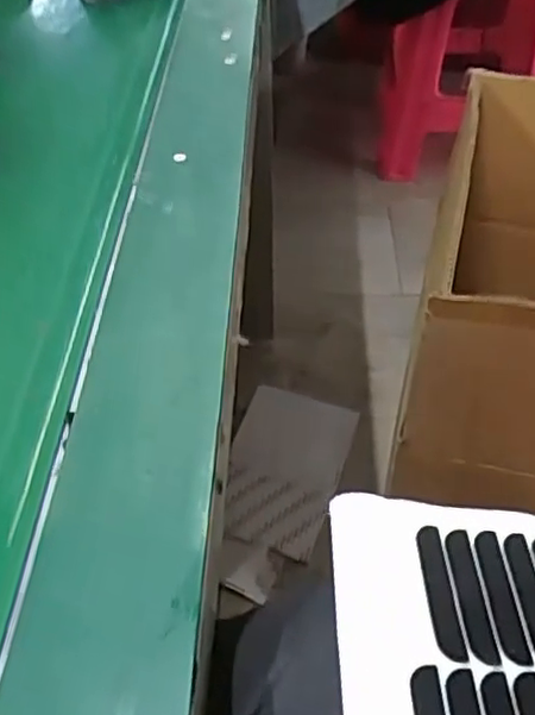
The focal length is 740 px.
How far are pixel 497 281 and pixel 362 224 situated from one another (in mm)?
731

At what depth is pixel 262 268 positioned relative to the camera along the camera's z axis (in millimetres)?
1149

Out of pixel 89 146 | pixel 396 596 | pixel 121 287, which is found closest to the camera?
pixel 396 596

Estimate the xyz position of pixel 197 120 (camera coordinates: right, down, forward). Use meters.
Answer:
(-0.038, -0.129, 0.403)

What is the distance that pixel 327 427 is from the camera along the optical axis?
115.9cm

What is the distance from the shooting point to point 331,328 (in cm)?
129.8

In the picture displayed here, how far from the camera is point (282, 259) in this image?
4.816ft

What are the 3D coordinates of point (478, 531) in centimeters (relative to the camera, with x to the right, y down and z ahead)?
(6.1, 5.0, 21.7)

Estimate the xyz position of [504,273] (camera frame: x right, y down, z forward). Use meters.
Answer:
(0.290, -0.103, 0.919)

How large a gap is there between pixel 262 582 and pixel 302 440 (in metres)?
0.24

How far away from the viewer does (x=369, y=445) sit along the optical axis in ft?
4.16

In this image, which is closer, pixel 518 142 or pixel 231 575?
pixel 518 142

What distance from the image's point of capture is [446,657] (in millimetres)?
188

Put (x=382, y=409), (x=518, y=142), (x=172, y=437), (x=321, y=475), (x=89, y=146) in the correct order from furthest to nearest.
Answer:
(x=382, y=409), (x=321, y=475), (x=518, y=142), (x=89, y=146), (x=172, y=437)

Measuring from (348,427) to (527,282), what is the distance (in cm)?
36.7

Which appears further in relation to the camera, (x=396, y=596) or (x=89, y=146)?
(x=89, y=146)

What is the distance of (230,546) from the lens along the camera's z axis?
1.02 metres

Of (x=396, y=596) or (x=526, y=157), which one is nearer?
(x=396, y=596)

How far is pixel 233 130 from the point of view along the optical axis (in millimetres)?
402

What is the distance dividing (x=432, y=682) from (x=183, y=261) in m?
0.19

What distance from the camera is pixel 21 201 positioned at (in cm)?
36.3

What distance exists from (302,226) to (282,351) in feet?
1.27

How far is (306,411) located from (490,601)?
0.96 metres
